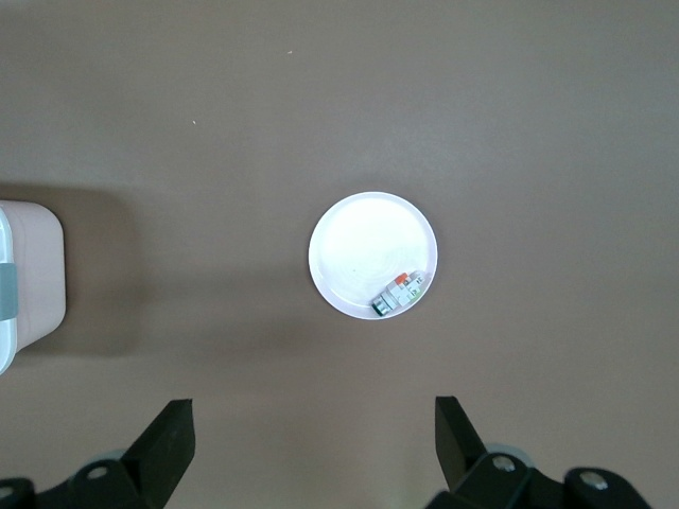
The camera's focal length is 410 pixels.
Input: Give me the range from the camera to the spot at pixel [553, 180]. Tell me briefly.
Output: Roughly 58.8 centimeters.
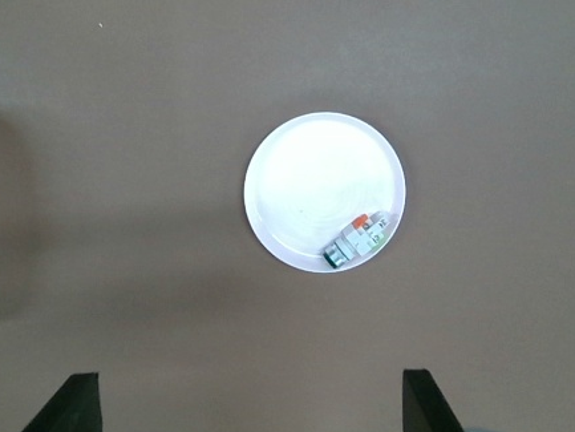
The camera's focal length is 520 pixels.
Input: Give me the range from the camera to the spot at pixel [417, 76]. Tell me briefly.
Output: Roughly 58.0 centimeters.
